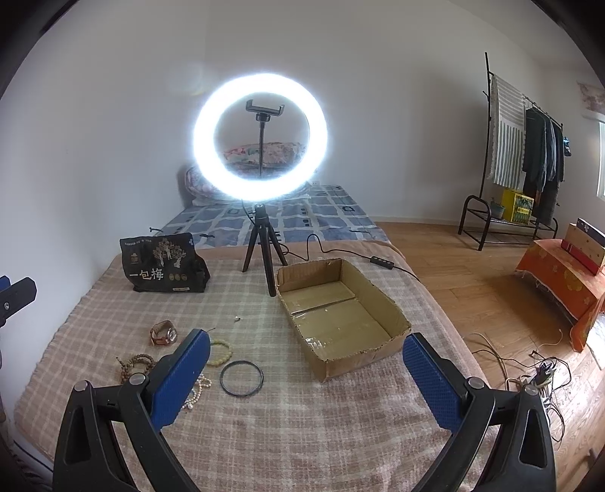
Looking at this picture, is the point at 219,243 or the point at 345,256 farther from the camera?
the point at 219,243

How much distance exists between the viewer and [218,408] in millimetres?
276

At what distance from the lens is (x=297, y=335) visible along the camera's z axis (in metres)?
0.379

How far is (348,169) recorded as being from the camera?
168.6cm

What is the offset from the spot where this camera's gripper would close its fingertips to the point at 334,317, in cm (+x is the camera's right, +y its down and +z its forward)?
(5.7, 7.0, 31.7)

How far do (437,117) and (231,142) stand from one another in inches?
66.55

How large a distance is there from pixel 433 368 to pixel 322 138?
0.445 meters

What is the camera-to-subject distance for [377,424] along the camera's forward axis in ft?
0.834

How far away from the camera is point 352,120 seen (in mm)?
1487

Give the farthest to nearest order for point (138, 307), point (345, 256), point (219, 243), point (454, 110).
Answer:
point (454, 110)
point (219, 243)
point (345, 256)
point (138, 307)

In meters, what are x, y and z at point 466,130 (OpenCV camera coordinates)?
(1.460, -1.191, 1.461)

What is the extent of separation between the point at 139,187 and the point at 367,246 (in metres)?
0.947

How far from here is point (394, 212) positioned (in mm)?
1866

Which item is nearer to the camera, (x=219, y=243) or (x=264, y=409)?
(x=264, y=409)

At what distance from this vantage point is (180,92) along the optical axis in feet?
3.088

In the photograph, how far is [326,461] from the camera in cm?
21.3

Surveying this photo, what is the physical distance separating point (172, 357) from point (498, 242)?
2358mm

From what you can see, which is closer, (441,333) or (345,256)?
(441,333)

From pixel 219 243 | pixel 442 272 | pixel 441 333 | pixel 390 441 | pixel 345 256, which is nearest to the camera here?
pixel 390 441

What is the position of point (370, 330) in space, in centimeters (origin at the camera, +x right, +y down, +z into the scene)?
(12.2, 12.5, 40.6)

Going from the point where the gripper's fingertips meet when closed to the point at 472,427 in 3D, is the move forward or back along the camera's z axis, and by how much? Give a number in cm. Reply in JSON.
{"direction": "back", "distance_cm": 8.8}

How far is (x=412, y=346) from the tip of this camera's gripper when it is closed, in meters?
0.060

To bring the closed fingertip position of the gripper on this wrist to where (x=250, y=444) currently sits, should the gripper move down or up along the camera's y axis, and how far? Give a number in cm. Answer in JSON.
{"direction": "down", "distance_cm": 20.3}

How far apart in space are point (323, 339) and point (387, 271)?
30.1cm

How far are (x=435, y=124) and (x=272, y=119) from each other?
1.336 m

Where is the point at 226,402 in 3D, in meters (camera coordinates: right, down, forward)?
(-0.115, 0.207, 0.286)

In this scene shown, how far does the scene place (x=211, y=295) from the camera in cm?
51.2
